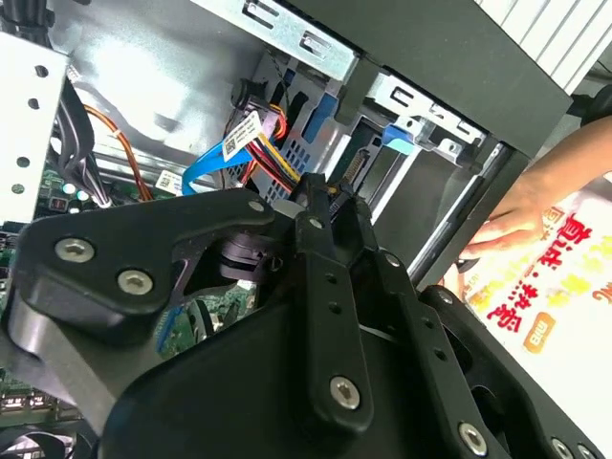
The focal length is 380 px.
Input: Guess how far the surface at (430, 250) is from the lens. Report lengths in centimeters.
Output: 22.9 cm
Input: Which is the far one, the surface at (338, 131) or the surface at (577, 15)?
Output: The surface at (577, 15)
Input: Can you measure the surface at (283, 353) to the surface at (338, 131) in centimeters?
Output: 13.7 cm
